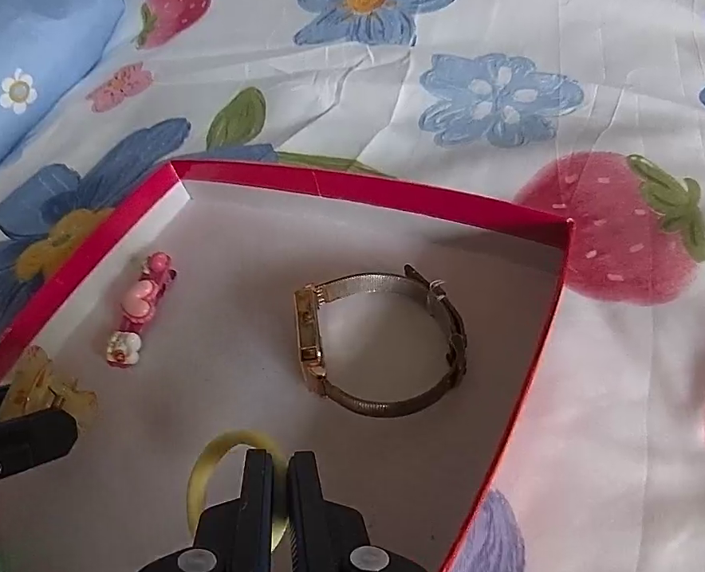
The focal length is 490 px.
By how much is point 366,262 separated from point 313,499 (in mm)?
125

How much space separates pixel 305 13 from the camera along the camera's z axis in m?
0.402

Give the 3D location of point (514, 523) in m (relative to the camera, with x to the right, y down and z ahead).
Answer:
(0.052, 0.070, 0.132)

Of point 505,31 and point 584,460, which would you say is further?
point 505,31

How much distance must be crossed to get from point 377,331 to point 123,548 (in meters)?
0.123

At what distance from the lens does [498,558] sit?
125mm

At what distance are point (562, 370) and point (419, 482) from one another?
7.4 cm

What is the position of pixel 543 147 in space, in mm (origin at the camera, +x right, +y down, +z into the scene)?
(117, -84, 274)

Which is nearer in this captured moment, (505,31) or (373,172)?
(373,172)

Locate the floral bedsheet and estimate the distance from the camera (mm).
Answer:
(622, 30), 315 mm

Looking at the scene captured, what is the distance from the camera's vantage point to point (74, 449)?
172 millimetres

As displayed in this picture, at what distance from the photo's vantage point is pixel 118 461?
0.544ft

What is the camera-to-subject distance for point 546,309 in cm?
16.3

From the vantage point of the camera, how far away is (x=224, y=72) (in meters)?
0.404

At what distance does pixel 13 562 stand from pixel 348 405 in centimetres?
15.0

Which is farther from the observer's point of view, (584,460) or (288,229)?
(288,229)

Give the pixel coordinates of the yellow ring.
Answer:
[207, 466]

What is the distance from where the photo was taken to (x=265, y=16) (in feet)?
1.386

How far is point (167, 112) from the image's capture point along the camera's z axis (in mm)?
391
